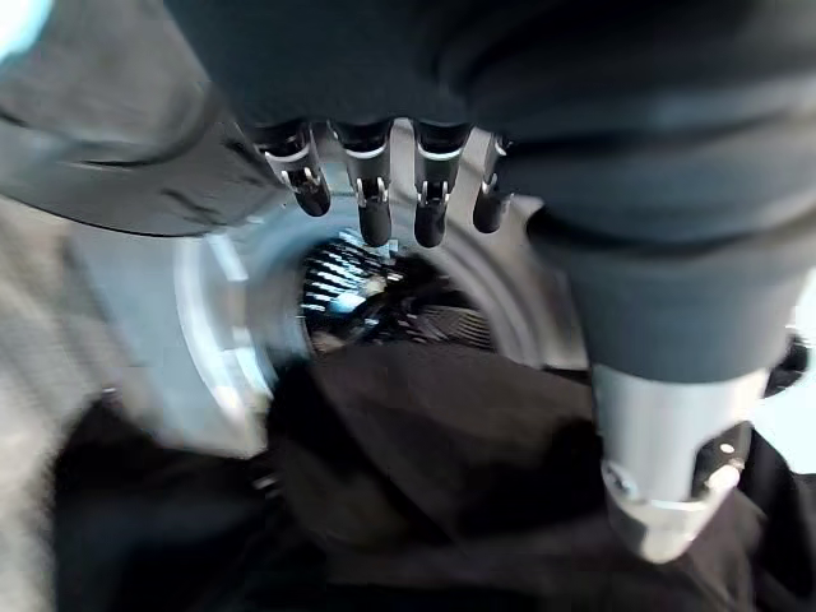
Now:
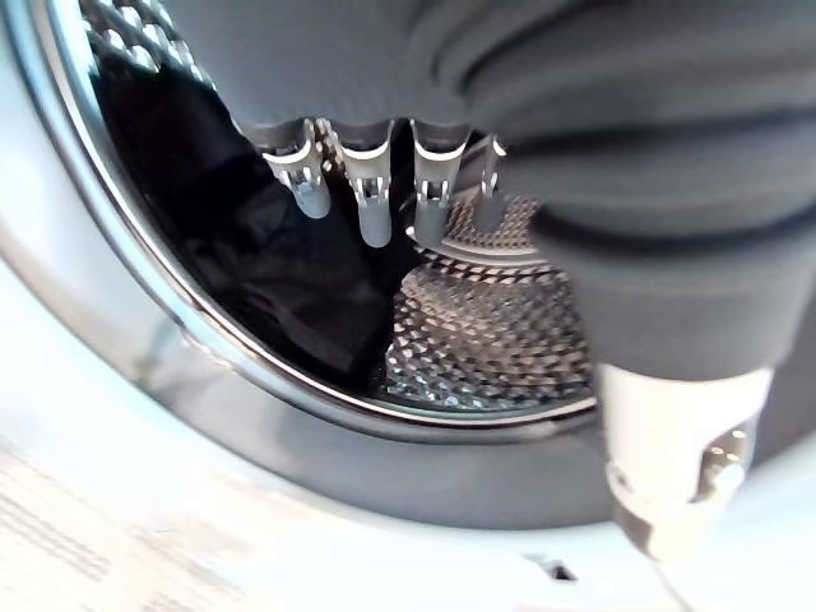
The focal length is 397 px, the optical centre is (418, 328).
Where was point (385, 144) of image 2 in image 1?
on the gripper
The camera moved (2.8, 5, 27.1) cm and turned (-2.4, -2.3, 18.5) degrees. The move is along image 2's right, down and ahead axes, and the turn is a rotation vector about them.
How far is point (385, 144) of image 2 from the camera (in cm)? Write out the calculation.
In image 1: it moves with the camera, so can't triangulate
Depth ≈ 11.9 cm
